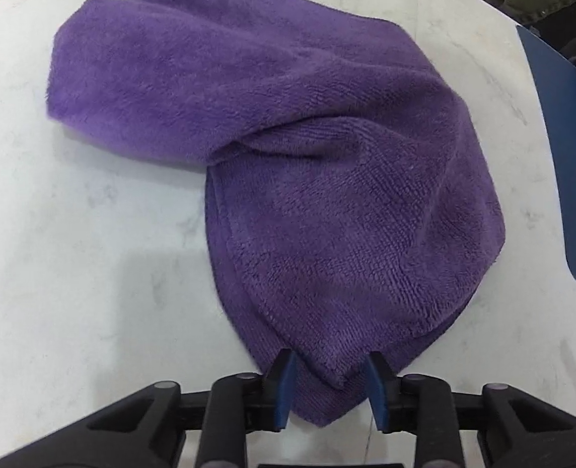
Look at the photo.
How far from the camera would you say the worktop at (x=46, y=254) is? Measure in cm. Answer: 17.7 centimetres.
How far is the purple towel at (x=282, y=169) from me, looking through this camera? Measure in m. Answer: 0.191 metres.
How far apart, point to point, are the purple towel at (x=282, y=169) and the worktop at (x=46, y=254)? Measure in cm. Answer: 13.7 centimetres.
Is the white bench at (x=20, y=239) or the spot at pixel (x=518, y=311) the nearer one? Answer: The white bench at (x=20, y=239).
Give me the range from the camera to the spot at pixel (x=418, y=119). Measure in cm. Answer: 18.5 centimetres.
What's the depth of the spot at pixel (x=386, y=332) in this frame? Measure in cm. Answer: 16.8 centimetres.
